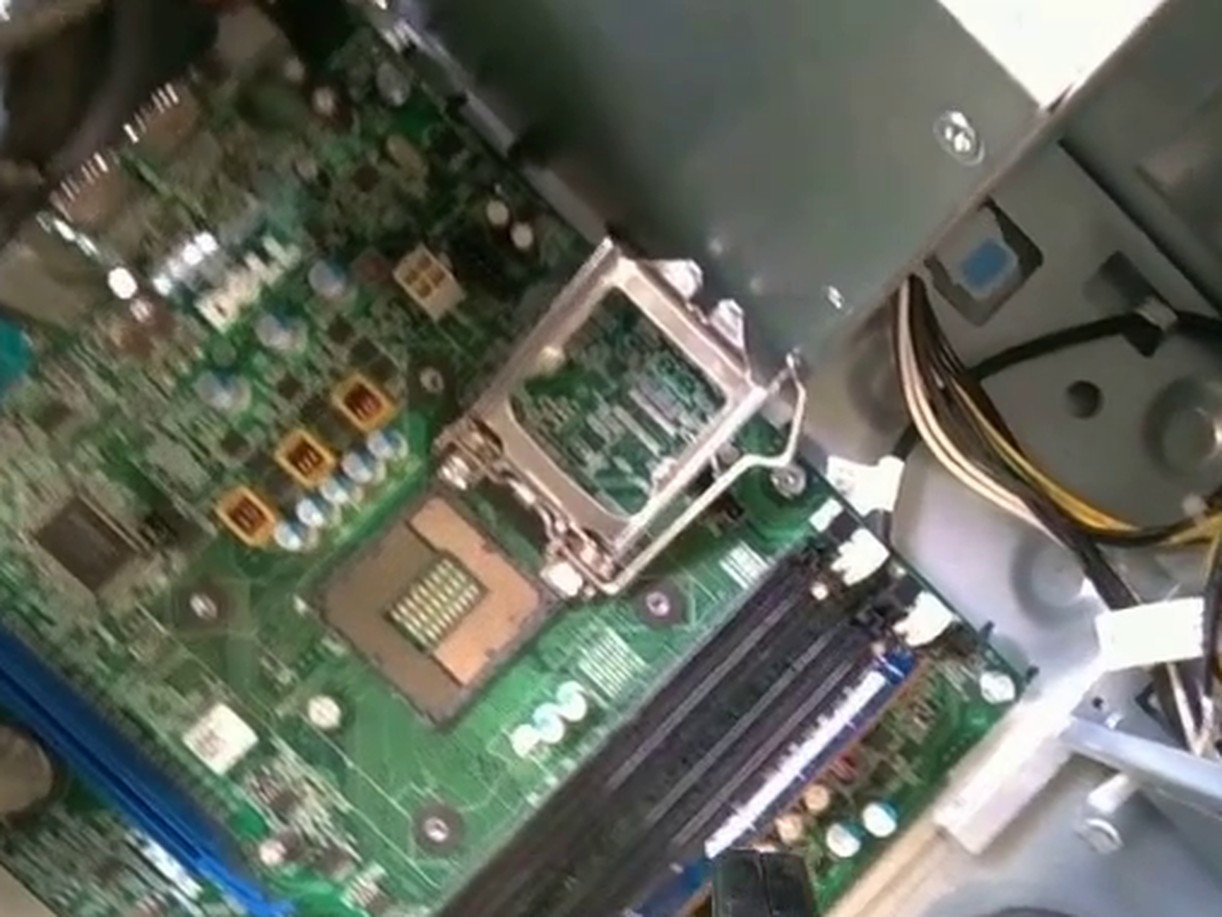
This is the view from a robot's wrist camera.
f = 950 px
- Say how far the ram at (778,766) is from the open processor socket at (441,590). Measure in centimeters. Tell me briefly.
- Straight line: 8.9 centimeters.
- Would a 6 centimeters slot accommodate the open processor socket at (441,590) widthwise? Write 1 for yes and 0 for no.
- 1
- Estimate how far from the lens the open processor socket at (441,590) is. Measure in centimeters. Tell me briefly.
- Maybe 22.4 centimeters.
